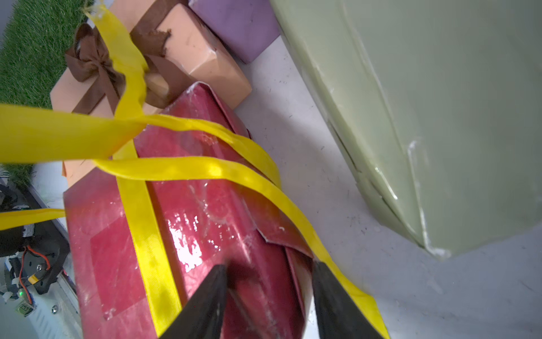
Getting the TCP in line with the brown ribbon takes 0.154 m left and 0.094 m up.
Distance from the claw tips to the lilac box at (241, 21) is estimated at 0.164 m.
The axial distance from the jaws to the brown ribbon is 0.118 m.
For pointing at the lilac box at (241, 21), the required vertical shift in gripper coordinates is up.
